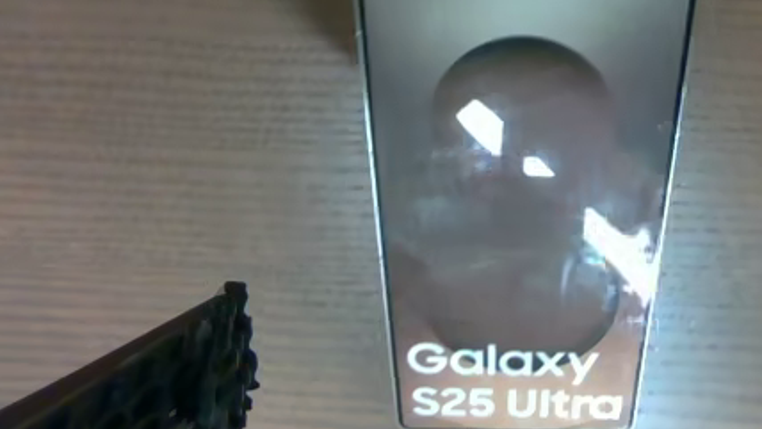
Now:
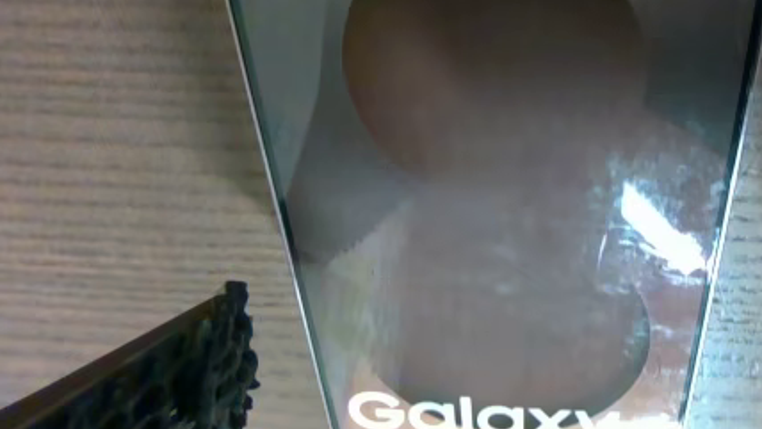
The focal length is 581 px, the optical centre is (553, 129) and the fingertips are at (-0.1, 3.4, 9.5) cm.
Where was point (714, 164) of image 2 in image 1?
[657, 178]
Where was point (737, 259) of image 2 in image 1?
[675, 244]
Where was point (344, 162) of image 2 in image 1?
[422, 181]
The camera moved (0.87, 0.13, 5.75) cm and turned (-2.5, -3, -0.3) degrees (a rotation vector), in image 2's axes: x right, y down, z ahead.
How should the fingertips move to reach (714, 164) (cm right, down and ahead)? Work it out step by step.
Same point in image 1: (657, 178)
Lens distortion: small
With the camera's turn undone = (657, 178) rotated by (2.5, 3, 0.3) degrees = (688, 154)
Shift in x = 688 - 714 = -26 px
Pixels from centre = 688 - 553 = 135 px
Depth = (focal length × move right - pixels from centre × move ahead) / shift = (581 × 0.87 - 135 × 5.75) / (-26) = (505.47 - 776.25) / (-26) = -270.78 / (-26) = 10.4 cm
Right of the camera = (x - centre x) × depth / focal length = (714 - 553) × 10.4 / 581 = 2.9 cm
Down from the camera = (y - centre y) × depth / focal length = (164 - 129) × 10.4 / 581 = 0.6 cm
Offset = (right, down, depth) - fingertips = (2.9, 0.6, 10.4) - (-0.1, 3.4, 9.5) = (3.0, -2.8, 0.9) cm
Between the fingers? no
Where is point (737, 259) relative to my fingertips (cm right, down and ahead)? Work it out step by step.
Same point in image 1: (675, 244)
Lens distortion: small
With the camera's turn undone = (675, 244) rotated by (2.5, 3, 0.3) degrees = (706, 220)
Shift in y = 220 - 259 = -39 px
Pixels from centre = 220 - 129 = 91 px
Depth = (focal length × move down - pixels from centre × move ahead) / shift = (581 × 0.13 - 91 × 5.75) / (-39) = (75.53 - 523.25) / (-39) = -447.72 / (-39) = 11.5 cm
Right of the camera = (x - centre x) × depth / focal length = (737 - 553) × 11.5 / 581 = 3.6 cm
Down from the camera = (y - centre y) × depth / focal length = (259 - 129) × 11.5 / 581 = 2.6 cm
Offset = (right, down, depth) - fingertips = (3.6, 2.6, 11.5) - (-0.1, 3.4, 9.5) = (3.7, -0.8, 2.0) cm
Between the fingers? no
